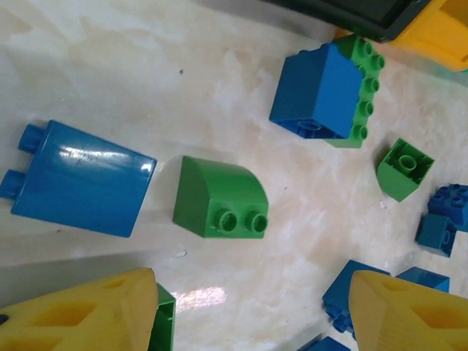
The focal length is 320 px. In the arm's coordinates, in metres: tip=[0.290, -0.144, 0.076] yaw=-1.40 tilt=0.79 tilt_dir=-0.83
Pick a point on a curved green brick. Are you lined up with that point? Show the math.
Curved green brick: pixel (221, 198)
Where the gripper would land if lowered straight down: (162, 239)
Error right in the image ≈ 0.012 m
Error up in the image ≈ 0.020 m
Image right, in the arm's axes = (cos(yaw), sin(yaw)) = (cos(-1.40), sin(-1.40)) = (0.170, -0.985)
Image up, in the arm's axes = (-sin(yaw), cos(yaw)) = (0.985, 0.170)
Move = error right × image right + error up × image up = 0.012 × (0.170, -0.985) + 0.020 × (0.985, 0.170) = (0.022, -0.008) m
New position = tip + move = (0.290, -0.144) + (0.022, -0.008) = (0.312, -0.152) m
Distance to move = √(0.022² + (-0.008)²) = 0.023 m
Lined up (within 0.02 m)? 0.023 ≥ 0.02, so no
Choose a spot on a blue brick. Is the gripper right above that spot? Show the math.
Blue brick: pixel (81, 179)
Where the gripper would land if lowered straight down: (162, 239)
Error right in the image ≈ -0.036 m
Error up in the image ≈ 0.029 m
Image right, in the arm's axes = (cos(yaw), sin(yaw)) = (cos(-1.40), sin(-1.40)) = (0.170, -0.985)
Image up, in the arm's axes = (-sin(yaw), cos(yaw)) = (0.985, 0.170)
Move = error right × image right + error up × image up = -0.036 × (0.170, -0.985) + 0.029 × (0.985, 0.170) = (0.022, 0.040) m
New position = tip + move = (0.290, -0.144) + (0.022, 0.040) = (0.312, -0.104) m
Distance to move = √(0.022² + 0.040²) = 0.046 m
Lined up (within 0.02 m)? 0.046 ≥ 0.02, so no
